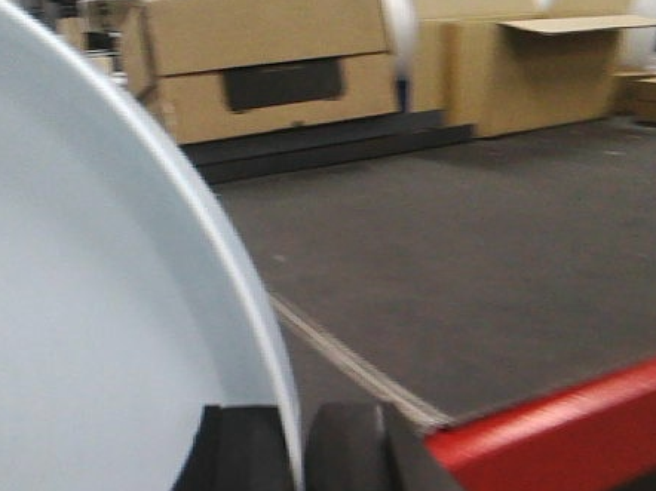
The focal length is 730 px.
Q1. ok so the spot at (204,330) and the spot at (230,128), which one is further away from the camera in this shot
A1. the spot at (230,128)

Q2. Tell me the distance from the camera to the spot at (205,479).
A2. 9.0 centimetres

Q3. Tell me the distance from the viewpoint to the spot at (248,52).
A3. 139.8 centimetres

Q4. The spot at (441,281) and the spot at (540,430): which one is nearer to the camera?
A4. the spot at (540,430)

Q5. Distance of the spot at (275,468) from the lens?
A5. 9.3 centimetres

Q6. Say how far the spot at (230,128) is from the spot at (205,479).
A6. 135.4 centimetres

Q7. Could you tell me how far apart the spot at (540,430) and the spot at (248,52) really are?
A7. 99.4 centimetres

